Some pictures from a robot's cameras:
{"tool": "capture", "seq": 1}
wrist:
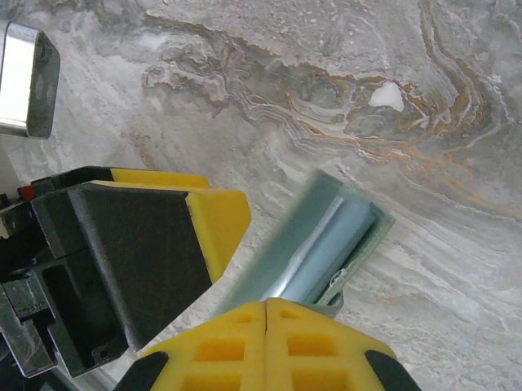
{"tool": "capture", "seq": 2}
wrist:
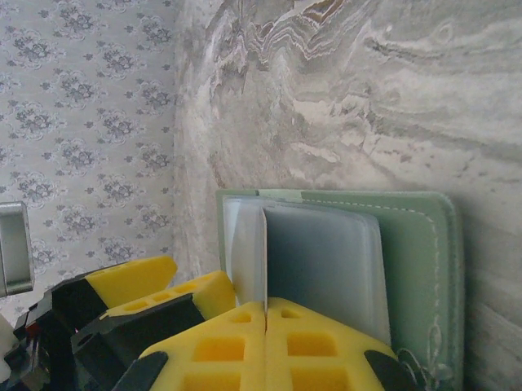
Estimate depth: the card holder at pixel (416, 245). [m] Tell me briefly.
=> 0.066m from the camera.
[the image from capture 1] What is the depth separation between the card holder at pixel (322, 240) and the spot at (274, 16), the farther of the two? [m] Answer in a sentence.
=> The gap is 0.041m.
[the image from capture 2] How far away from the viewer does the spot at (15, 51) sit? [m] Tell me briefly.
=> Somewhere near 0.505m.
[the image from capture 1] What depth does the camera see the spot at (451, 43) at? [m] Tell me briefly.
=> Looks like 0.190m.
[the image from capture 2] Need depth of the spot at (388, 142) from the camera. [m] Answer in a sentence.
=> It's about 0.077m away.
